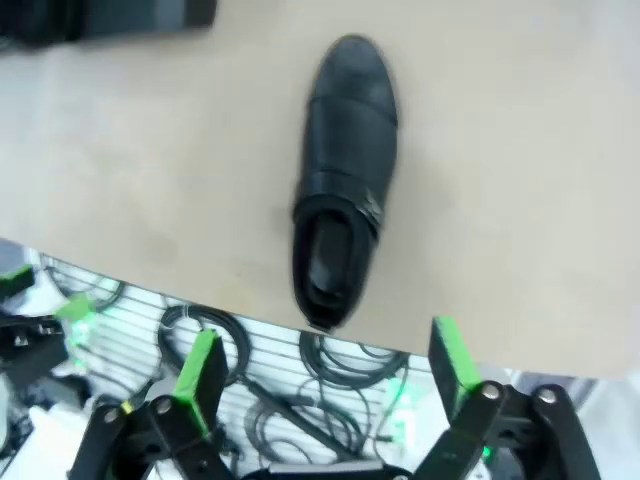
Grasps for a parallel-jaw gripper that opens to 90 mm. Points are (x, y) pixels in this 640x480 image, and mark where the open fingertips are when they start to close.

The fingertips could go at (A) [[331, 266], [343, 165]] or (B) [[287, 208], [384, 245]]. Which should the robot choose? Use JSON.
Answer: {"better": "B", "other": "slips"}

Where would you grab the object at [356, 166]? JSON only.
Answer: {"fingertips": [[289, 186], [392, 208]]}

